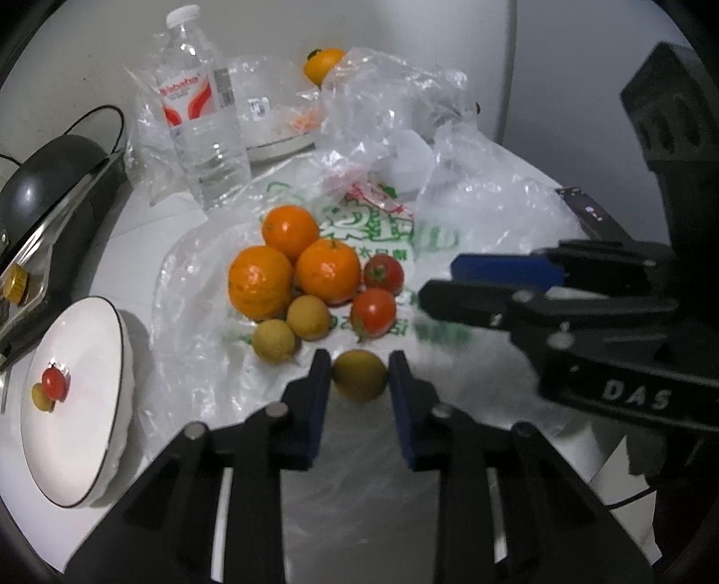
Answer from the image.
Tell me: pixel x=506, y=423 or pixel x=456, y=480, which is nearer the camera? pixel x=456, y=480
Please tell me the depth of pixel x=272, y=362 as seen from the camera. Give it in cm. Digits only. 14.2
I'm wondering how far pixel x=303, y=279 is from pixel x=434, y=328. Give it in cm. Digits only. 8.4
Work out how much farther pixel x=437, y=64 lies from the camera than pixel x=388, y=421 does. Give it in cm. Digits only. 36.7
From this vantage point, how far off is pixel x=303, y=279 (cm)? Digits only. 16.1
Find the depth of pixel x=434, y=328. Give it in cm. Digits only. 16.2
